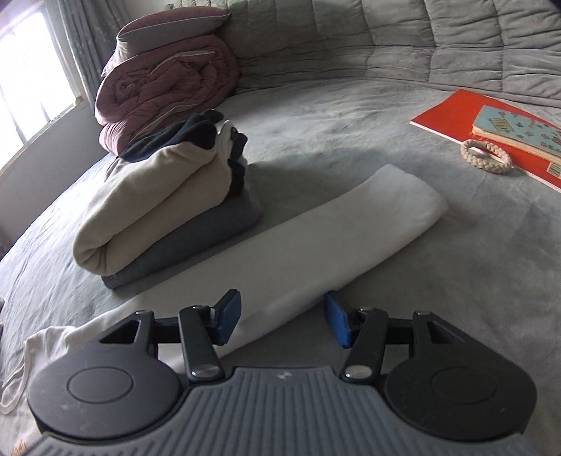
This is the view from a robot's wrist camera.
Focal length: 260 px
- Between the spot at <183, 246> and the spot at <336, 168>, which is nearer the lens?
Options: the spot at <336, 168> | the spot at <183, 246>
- the spot at <183, 246>
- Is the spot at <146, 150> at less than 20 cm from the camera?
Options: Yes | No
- No
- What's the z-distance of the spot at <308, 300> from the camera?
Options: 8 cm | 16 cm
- 16 cm
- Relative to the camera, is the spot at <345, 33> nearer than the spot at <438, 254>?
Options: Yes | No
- No
